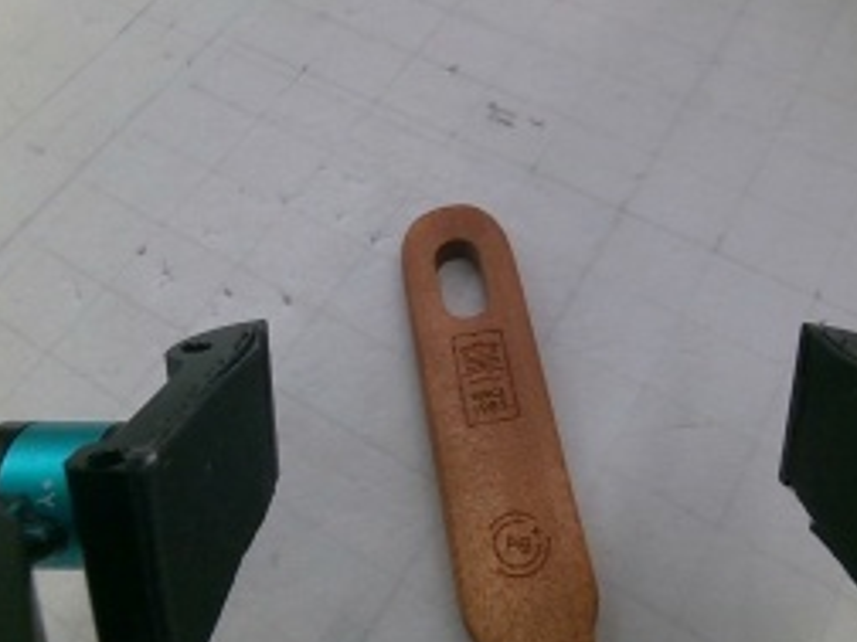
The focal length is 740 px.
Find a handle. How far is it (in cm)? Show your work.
Pixel: (511, 514)
Edges: (442, 498), (564, 465)
Size in the image = sqrt((564 - 442)**2 + (498 - 465)**2) = 126 px
True size ~ 2.4 cm
Depth = focal length * true size / size in the image = 740 * 2.4 / 126 = 14.1 cm
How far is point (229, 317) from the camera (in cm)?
16.9
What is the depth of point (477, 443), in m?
0.147
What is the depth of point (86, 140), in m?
0.194
